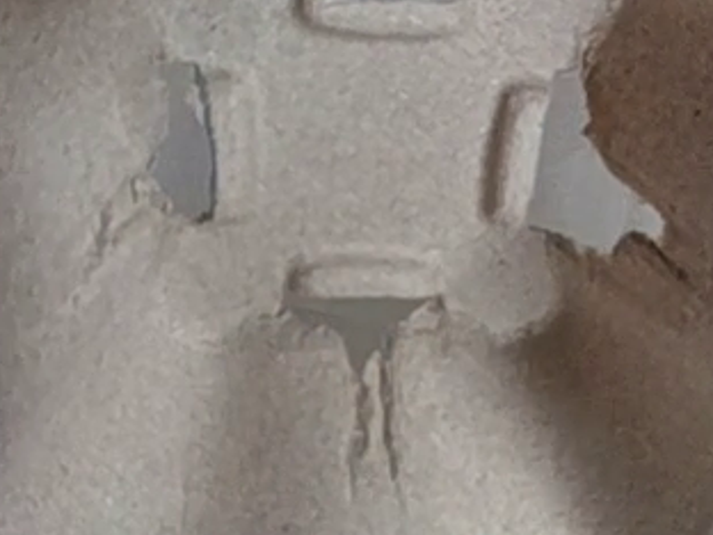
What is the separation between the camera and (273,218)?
0.330ft

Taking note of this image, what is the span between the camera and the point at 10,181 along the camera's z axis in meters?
0.071

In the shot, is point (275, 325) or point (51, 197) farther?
point (275, 325)

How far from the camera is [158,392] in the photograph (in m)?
0.096

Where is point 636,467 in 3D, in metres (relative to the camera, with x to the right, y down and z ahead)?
(0.034, 0.024, 0.089)

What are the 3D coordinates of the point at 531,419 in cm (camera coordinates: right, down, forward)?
(2.2, 2.0, 9.8)

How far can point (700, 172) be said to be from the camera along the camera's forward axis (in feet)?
0.247

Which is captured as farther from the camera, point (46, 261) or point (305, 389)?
point (305, 389)

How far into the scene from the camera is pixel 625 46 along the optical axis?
81 mm

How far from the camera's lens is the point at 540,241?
104 mm

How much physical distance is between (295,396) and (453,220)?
1.21 inches

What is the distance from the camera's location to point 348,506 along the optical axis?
8.9 cm

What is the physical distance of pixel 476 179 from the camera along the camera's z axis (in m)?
0.100

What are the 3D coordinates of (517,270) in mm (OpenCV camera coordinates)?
(22, 1, 105)

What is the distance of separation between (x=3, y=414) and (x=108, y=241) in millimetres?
24

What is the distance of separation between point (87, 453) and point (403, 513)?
37 millimetres

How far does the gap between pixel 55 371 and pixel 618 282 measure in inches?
2.67

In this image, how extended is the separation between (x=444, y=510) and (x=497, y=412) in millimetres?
16

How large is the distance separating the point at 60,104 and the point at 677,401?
7.5 centimetres

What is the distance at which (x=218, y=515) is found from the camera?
0.294 feet
